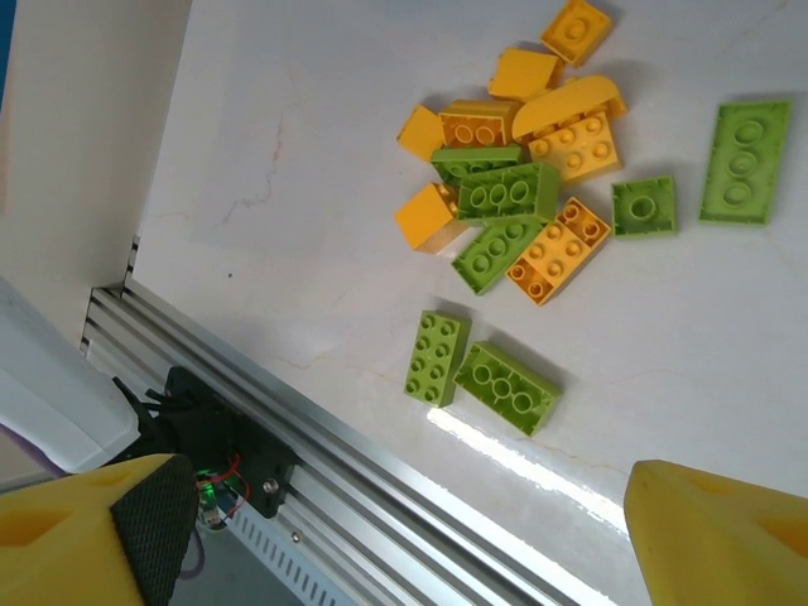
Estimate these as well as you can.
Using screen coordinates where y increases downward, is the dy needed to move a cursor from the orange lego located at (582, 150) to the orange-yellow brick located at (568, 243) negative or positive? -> positive
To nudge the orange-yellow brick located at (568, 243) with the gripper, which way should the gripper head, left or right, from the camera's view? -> right
